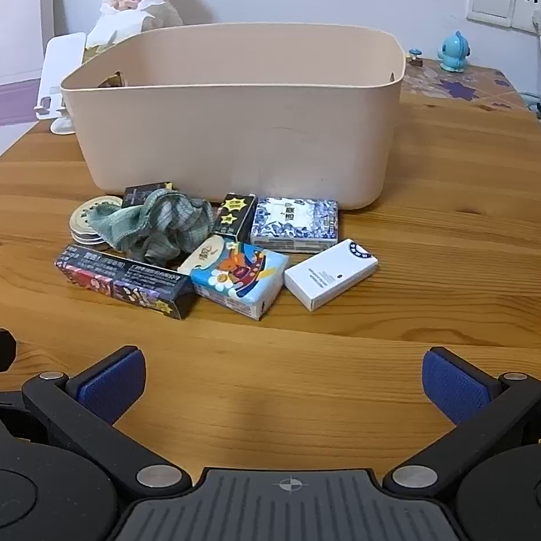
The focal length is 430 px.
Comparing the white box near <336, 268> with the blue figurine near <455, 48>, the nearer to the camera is the white box.
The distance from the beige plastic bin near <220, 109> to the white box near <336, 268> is 13.9 cm.
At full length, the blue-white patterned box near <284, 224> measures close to 6.4 cm.
